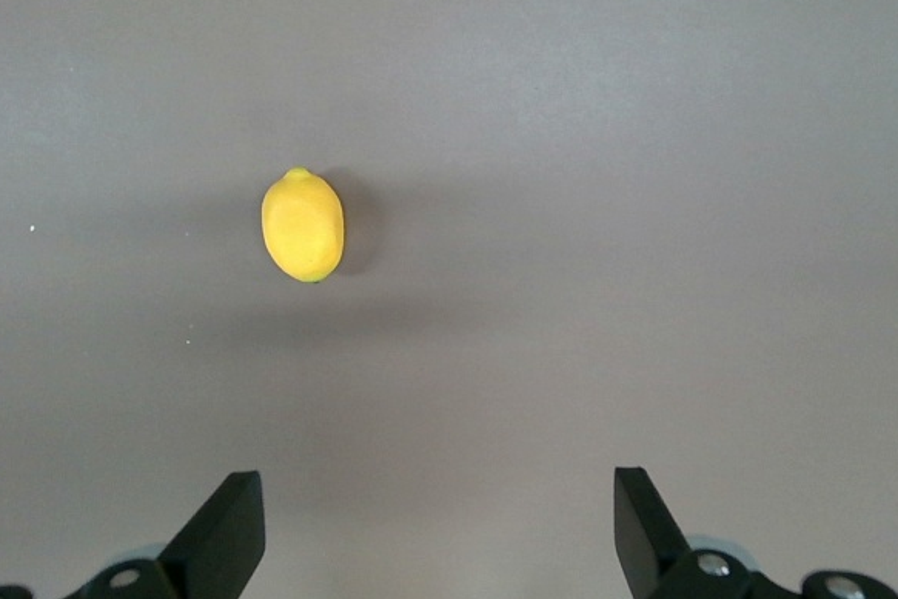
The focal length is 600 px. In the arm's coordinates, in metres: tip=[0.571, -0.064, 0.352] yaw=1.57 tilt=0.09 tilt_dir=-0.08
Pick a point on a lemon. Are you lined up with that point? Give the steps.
Lemon: pixel (301, 205)
Where the gripper would land: (464, 248)
Offset right in the picture ~ -0.120 m
Offset up in the picture ~ 0.044 m
Picture right, in the arm's axes = (cos(yaw), sin(yaw)) = (cos(1.57), sin(1.57)) = (0.001, 1.000)
Picture up, in the arm's axes = (-sin(yaw), cos(yaw)) = (-1.000, 0.001)
Move = offset right * picture right + offset up * picture up = -0.120 * (0.001, 1.000) + 0.044 * (-1.000, 0.001) = (-0.044, -0.120) m
New position = tip + move = (0.571, -0.064) + (-0.044, -0.120) = (0.527, -0.184) m
Distance to move = sqrt((-0.044)**2 + (-0.120)**2) = 0.128 m
Lined up (within 0.02 m)? 0.128 >= 0.02, so no
